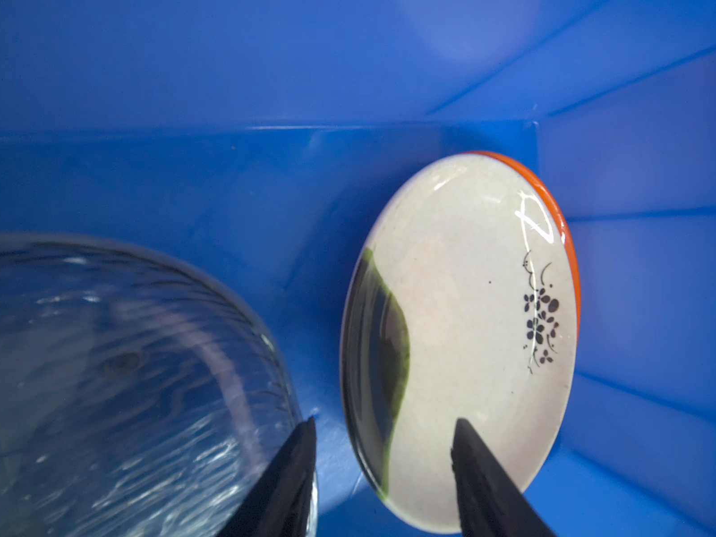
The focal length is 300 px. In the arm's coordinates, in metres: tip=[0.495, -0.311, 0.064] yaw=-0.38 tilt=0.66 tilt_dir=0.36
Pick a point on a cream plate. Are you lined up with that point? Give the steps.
Cream plate: at (460, 326)
Where the gripper would land if lowered straight down: (357, 411)
Gap right in the image ≈ 0.062 m
Gap up in the image ≈ 0.019 m
Image right, in the arm's axes = (cos(yaw), sin(yaw)) = (cos(-0.38), sin(-0.38)) = (0.929, -0.371)
Image up, in the arm's axes = (-sin(yaw), cos(yaw)) = (0.371, 0.929)
Move = gap right · image right + gap up · image up = 0.062 · (0.929, -0.371) + 0.019 · (0.371, 0.929) = (0.065, -0.005) m
Goal = tip + move = (0.495, -0.311) + (0.065, -0.005) = (0.560, -0.316) m
Length of the move = √(0.065² + (-0.005)²) = 0.065 m
Lined up (within 0.02 m)? 0.065 ≥ 0.02, so no
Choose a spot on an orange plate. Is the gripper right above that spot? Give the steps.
Orange plate: at (572, 261)
Where the gripper would land if lowered straight down: (357, 411)
Gap right in the image ≈ 0.140 m
Gap up in the image ≈ 0.049 m
Image right, in the arm's axes = (cos(yaw), sin(yaw)) = (cos(-0.38), sin(-0.38)) = (0.929, -0.371)
Image up, in the arm's axes = (-sin(yaw), cos(yaw)) = (0.371, 0.929)
Move = gap right · image right + gap up · image up = 0.140 · (0.929, -0.371) + 0.049 · (0.371, 0.929) = (0.148, -0.006) m
Goal = tip + move = (0.495, -0.311) + (0.148, -0.006) = (0.643, -0.317) m
Length of the move = √(0.148² + (-0.006)²) = 0.148 m
Lined up (within 0.02 m)? 0.148 ≥ 0.02, so no
